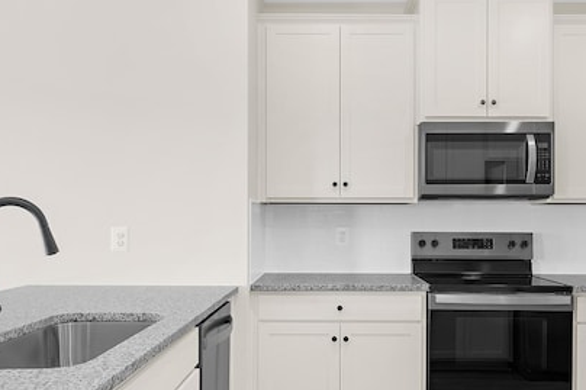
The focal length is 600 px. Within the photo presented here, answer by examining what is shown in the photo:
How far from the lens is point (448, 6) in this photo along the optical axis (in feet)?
10.6

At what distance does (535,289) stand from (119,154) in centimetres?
216

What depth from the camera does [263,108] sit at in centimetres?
332

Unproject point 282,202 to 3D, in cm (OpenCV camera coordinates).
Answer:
(-6, 4, 334)

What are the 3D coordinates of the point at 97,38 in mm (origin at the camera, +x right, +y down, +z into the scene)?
(-933, -748, 3038)

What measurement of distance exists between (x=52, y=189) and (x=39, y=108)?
0.40m

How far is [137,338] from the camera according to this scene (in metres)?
1.62

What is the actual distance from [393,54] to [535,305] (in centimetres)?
152

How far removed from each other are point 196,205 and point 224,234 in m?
0.19

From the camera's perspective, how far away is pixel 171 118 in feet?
9.83

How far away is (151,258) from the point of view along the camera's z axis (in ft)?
9.73

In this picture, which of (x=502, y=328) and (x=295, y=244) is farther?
(x=295, y=244)

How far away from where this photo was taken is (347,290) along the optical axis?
3.02 metres

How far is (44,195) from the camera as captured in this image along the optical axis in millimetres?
3019

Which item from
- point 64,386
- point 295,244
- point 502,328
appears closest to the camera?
point 64,386

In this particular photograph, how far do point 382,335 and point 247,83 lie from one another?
1419 mm

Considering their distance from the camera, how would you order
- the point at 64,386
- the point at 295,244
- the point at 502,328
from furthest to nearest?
the point at 295,244 > the point at 502,328 > the point at 64,386

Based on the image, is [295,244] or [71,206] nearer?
[71,206]

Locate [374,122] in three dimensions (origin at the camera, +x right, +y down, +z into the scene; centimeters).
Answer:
(45, -39, 329)

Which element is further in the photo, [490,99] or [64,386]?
[490,99]

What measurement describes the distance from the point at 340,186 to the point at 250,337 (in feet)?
3.07

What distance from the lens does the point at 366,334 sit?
3.01m

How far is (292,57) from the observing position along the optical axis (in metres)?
3.32
